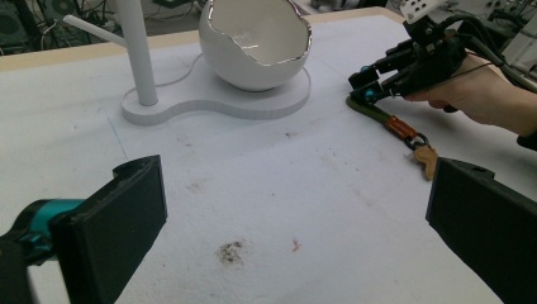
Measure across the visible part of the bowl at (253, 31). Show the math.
Physical size ≈ 12.8 cm
Edge pixels: (202, 45), (309, 45)
Size in pixels = 309 - 202 = 107 px
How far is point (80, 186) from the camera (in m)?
0.246
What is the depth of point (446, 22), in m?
0.324
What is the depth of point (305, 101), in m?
0.378
